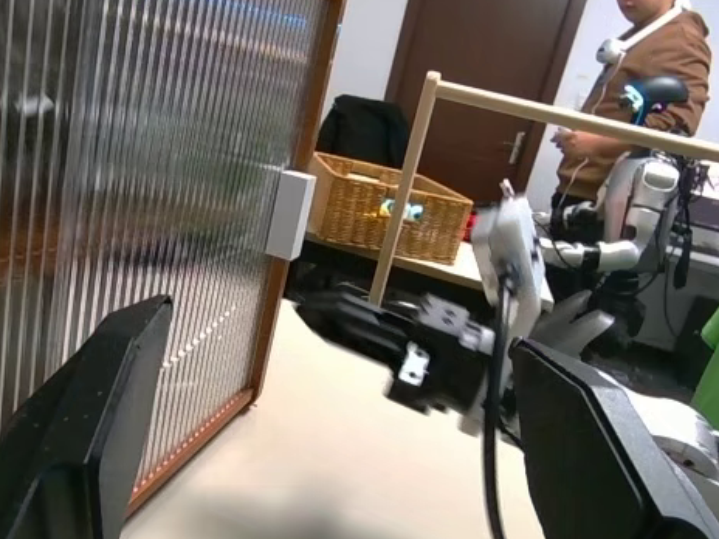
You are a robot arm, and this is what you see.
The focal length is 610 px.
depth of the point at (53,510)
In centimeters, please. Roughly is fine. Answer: Depth: 7 cm.
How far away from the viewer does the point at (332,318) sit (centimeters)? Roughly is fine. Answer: It's 36 cm away.
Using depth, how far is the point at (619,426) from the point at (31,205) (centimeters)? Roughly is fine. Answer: The distance is about 19 cm.
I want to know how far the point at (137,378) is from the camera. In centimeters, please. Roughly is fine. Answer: Around 8 cm.
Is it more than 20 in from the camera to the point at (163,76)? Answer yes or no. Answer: no
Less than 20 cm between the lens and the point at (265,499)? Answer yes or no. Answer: no
